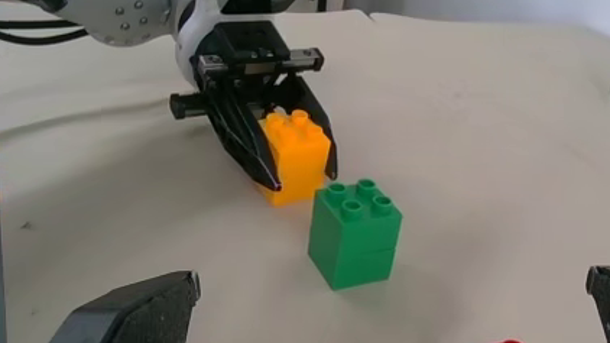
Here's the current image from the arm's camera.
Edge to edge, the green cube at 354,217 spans 0.042 m.
